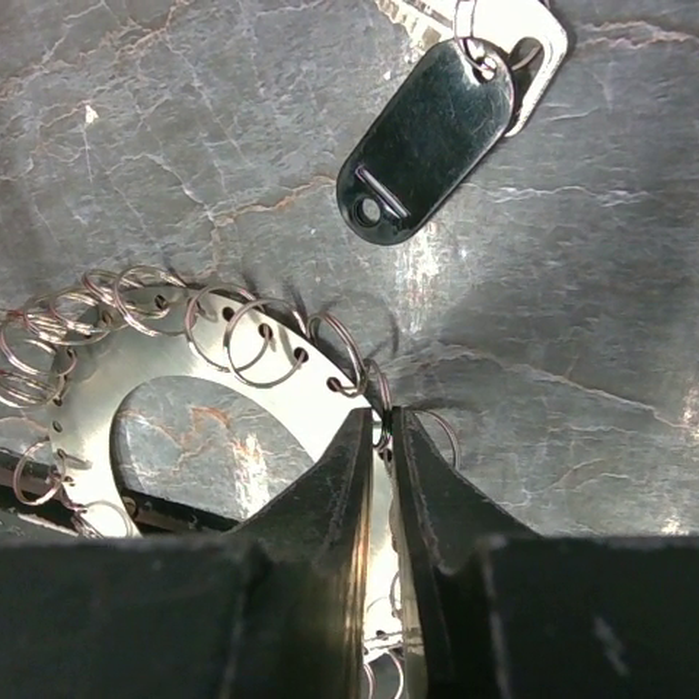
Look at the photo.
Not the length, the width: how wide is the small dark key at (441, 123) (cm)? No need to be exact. 2 cm.
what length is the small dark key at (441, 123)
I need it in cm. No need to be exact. 5 cm.
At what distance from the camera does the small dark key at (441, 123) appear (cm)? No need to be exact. 12 cm.
